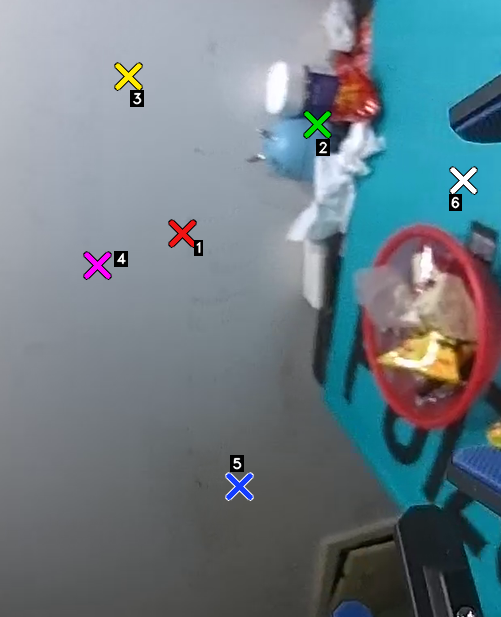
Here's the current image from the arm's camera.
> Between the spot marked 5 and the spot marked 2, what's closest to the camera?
the spot marked 2
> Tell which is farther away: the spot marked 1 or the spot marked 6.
the spot marked 1
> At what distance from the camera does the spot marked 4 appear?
0.660 metres
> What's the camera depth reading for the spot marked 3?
0.577 metres
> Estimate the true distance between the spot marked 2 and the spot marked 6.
0.244 metres
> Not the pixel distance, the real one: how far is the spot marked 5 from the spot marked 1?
0.473 metres
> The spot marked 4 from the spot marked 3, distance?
0.252 metres
